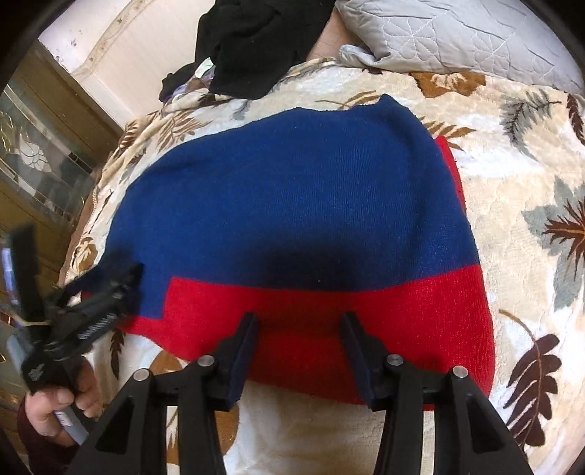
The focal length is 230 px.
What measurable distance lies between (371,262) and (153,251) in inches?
7.63

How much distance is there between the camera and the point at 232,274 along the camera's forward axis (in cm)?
14.8

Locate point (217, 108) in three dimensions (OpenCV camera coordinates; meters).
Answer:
(-0.146, -0.255, 0.375)

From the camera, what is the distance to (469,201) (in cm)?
13.5

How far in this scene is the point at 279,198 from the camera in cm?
16.4

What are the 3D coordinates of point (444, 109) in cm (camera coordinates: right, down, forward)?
(17.0, -15.2, 18.6)

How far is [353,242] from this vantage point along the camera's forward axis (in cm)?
13.1

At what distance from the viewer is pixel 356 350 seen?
8.3 cm

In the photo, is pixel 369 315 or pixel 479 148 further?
pixel 479 148

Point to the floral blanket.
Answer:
[534, 218]

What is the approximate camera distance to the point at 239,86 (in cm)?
35.9

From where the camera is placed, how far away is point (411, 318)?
100mm

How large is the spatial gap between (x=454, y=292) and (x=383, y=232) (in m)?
0.06

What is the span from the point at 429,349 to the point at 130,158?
0.70 m

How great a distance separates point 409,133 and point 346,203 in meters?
0.09

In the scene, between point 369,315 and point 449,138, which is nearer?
point 369,315

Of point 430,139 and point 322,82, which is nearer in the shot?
point 430,139

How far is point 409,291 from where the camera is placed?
0.349 ft

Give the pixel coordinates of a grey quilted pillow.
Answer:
[460, 30]
